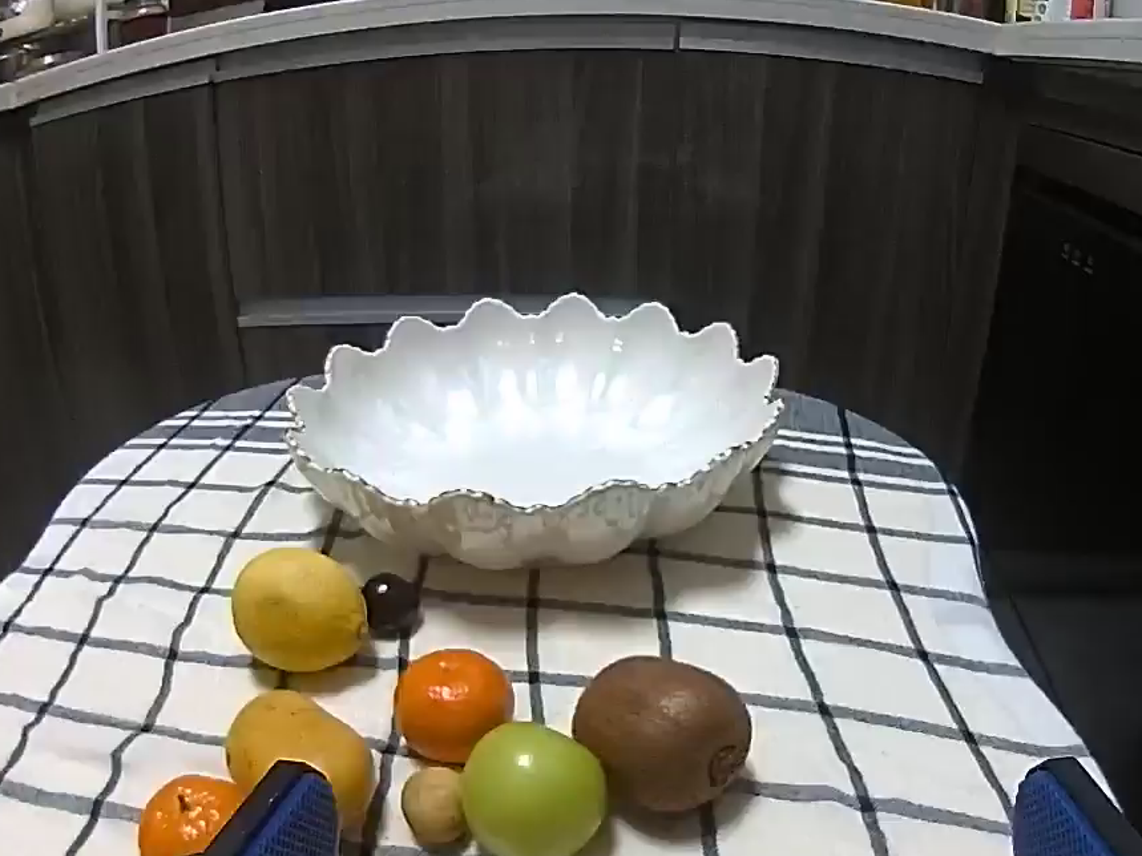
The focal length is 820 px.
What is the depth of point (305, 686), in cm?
33.3
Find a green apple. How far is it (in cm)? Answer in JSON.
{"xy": [533, 792], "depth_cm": 24.5}
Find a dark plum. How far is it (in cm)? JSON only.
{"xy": [391, 604], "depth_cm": 36.3}
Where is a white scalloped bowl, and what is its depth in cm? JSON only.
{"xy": [537, 444], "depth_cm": 53.2}
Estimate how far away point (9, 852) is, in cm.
22.5
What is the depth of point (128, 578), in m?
0.384
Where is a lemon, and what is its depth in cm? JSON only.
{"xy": [298, 610], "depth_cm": 31.5}
